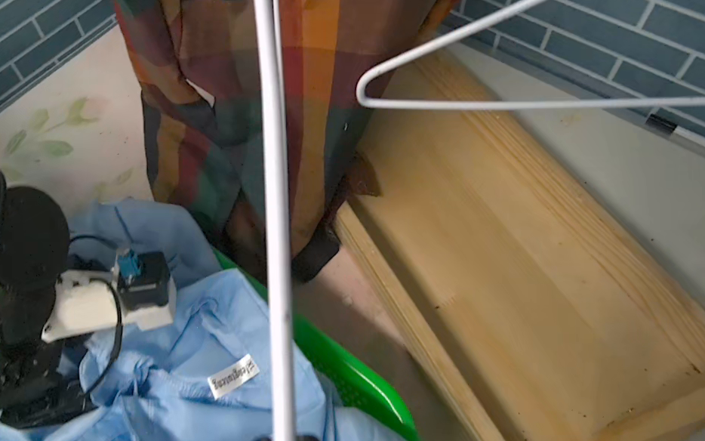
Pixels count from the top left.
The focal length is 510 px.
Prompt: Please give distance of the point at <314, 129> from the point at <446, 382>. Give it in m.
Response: 0.245 metres.

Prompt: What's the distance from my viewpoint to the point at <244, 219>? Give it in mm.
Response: 535 millimetres.

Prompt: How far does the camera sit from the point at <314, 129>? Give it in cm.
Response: 48.8 centimetres.

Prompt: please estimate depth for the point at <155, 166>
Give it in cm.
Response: 57.1 centimetres.

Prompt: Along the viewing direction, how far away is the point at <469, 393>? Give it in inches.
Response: 19.0 inches.

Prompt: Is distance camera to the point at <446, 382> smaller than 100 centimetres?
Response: Yep.

